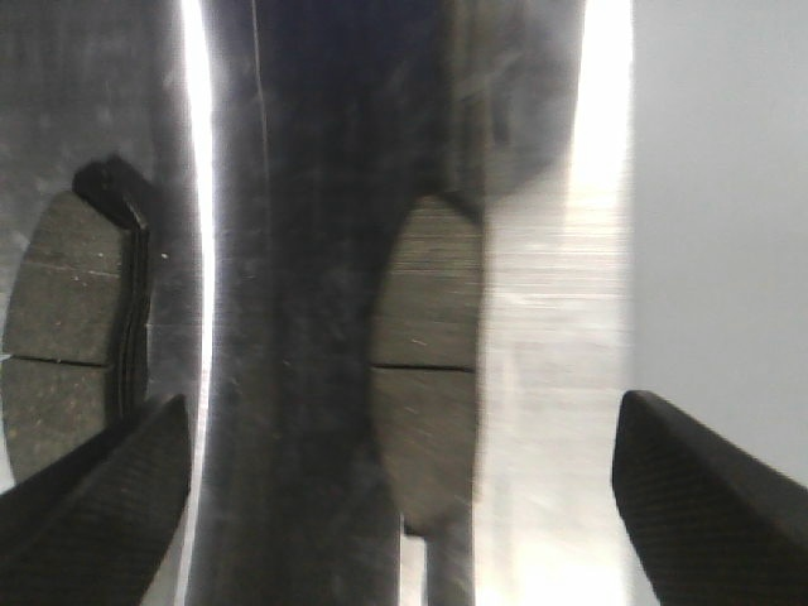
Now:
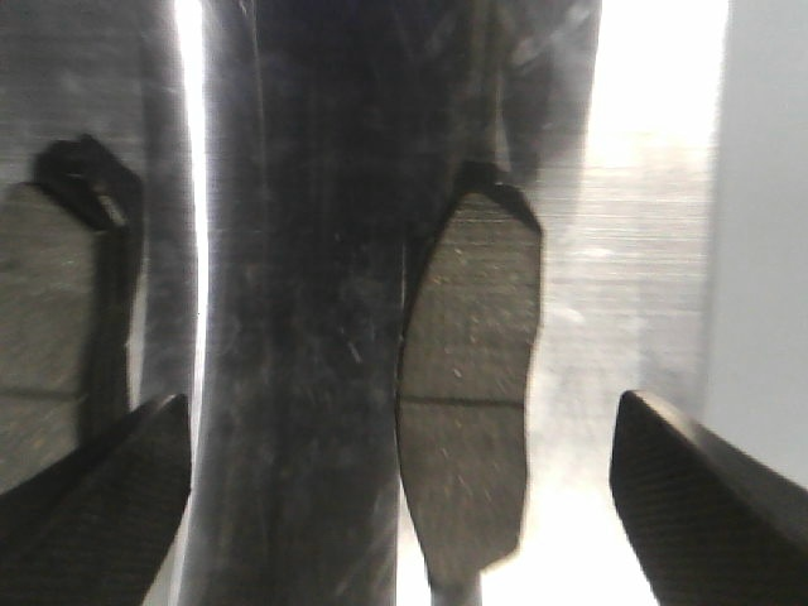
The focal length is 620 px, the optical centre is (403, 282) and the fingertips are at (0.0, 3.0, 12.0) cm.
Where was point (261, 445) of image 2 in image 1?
[259, 411]
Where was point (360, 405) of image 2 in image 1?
[341, 375]
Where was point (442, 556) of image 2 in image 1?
[412, 502]
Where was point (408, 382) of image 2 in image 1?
[378, 350]
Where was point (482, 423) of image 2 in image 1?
[441, 385]
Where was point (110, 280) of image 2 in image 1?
[134, 270]
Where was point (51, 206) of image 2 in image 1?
[87, 210]
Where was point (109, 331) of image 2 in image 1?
[133, 312]
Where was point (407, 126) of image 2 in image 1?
[374, 147]
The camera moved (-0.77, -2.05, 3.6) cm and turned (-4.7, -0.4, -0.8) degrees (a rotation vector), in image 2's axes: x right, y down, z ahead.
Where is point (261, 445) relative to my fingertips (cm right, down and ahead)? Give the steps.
Same point in image 1: (259, 411)
Lens distortion: small
With the camera's turn undone = (259, 411) rotated by (4.7, 0.4, 0.8) degrees = (264, 357)
Shift in y = 357 - 445 = -88 px
Pixels from centre = 357 - 282 = 75 px
Depth = (focal length * move down - pixels from centre * move ahead) / shift = (620 * (-2.05) - 75 * 3.6) / (-88) = (-1271 - 270) / (-88) = -1541 / (-88) = 17.5 cm
Right of the camera = (x - centre x) * depth / focal length = (261 - 403) * 17.5 / 620 = -4.0 cm
Down from the camera = (y - centre y) * depth / focal length = (445 - 282) * 17.5 / 620 = 4.6 cm
Offset = (right, down, depth) - fingertips = (-4.0, 4.6, 17.5) - (0.0, 3.0, 12.0) = (-4.0, 1.6, 5.5) cm
Is that point where the fingertips would close? no
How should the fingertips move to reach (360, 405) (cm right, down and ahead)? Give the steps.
Same point in image 1: (341, 375)
Lens distortion: small
With the camera's turn undone = (341, 375) rotated by (4.7, 0.4, 0.8) degrees = (345, 323)
Shift in y = 323 - 405 = -82 px
Pixels from centre = 323 - 282 = 41 px
Depth = (focal length * move down - pixels from centre * move ahead) / shift = (620 * (-2.05) - 41 * 3.6) / (-82) = (-1271 - 147.6) / (-82) = -1418.6 / (-82) = 17.3 cm
Right of the camera = (x - centre x) * depth / focal length = (360 - 403) * 17.3 / 620 = -1.2 cm
Down from the camera = (y - centre y) * depth / focal length = (405 - 282) * 17.3 / 620 = 3.4 cm
Offset = (right, down, depth) - fingertips = (-1.2, 3.4, 17.3) - (0.0, 3.0, 12.0) = (-1.2, 0.4, 5.3) cm
Is that point where the fingertips would close? no
